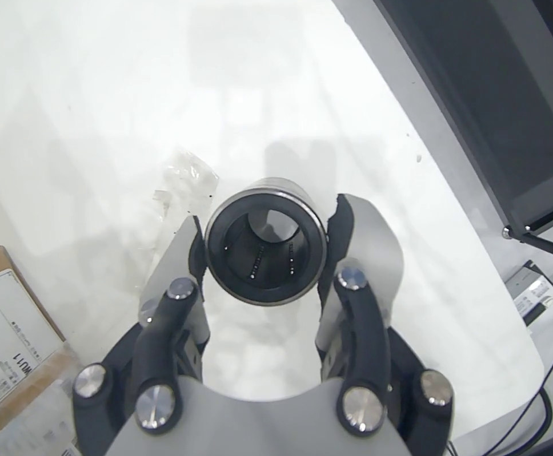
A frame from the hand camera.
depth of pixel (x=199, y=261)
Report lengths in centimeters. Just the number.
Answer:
10.3
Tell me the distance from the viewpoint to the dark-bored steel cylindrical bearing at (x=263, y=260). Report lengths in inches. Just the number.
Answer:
5.1
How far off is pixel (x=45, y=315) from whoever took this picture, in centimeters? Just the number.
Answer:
20.5
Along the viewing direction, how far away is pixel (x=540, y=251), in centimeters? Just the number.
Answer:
70.9
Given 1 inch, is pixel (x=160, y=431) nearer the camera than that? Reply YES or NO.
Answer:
NO
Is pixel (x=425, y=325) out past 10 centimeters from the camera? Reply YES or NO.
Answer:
YES
